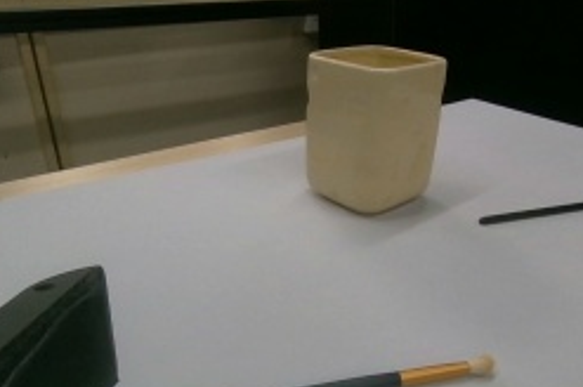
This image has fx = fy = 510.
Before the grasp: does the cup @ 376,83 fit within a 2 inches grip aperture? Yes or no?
No.
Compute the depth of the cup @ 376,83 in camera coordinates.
About 13.3 inches.
